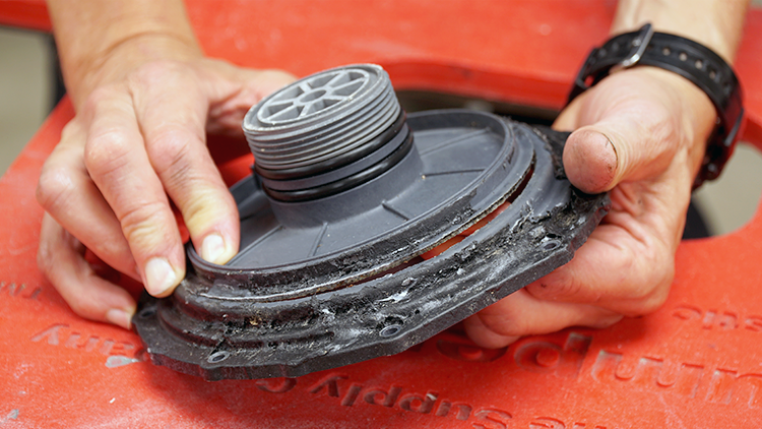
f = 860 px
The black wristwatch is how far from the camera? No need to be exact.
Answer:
38 cm
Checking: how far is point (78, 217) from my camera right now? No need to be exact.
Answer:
34 cm
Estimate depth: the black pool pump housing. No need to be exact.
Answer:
31 cm
